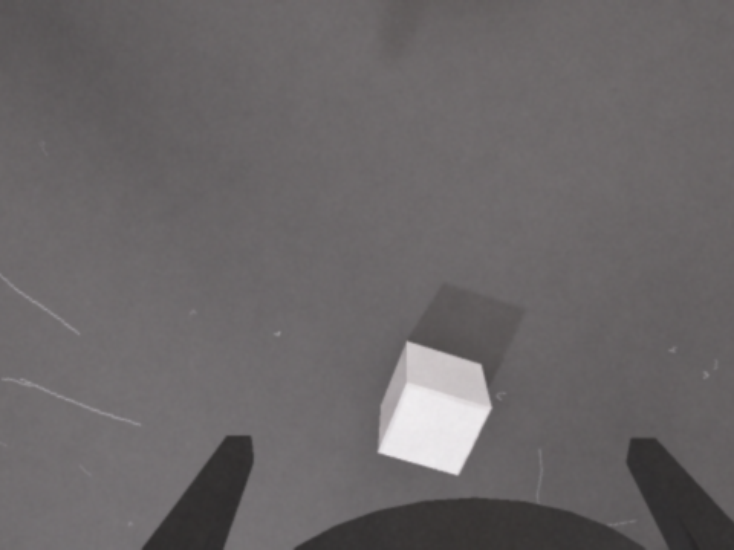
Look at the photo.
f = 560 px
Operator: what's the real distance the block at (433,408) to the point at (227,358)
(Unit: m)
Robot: 0.092
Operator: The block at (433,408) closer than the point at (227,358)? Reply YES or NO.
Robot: YES
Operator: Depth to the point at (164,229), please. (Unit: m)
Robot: 0.224
